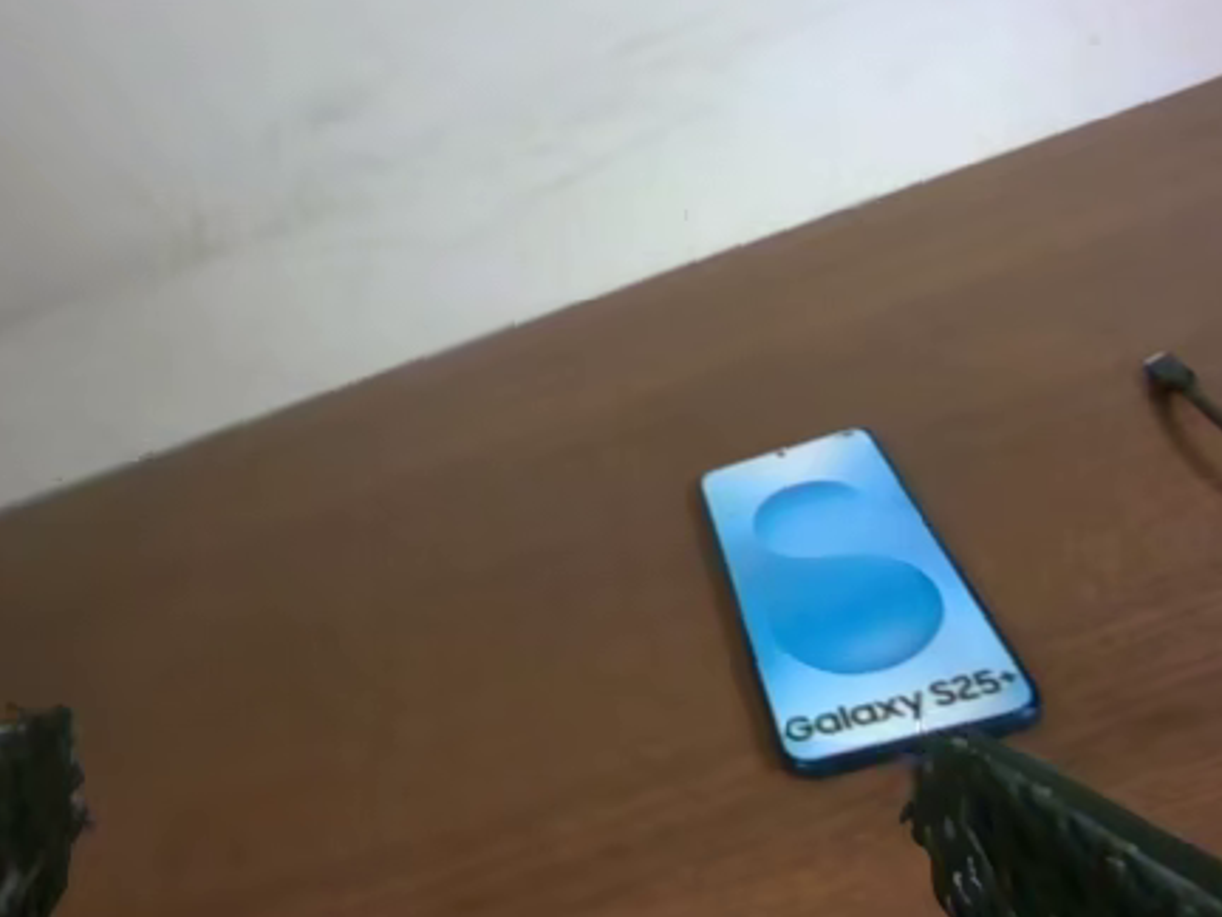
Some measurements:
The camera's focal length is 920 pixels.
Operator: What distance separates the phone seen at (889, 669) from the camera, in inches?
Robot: 11.2 in
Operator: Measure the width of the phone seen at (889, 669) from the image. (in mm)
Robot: 72 mm
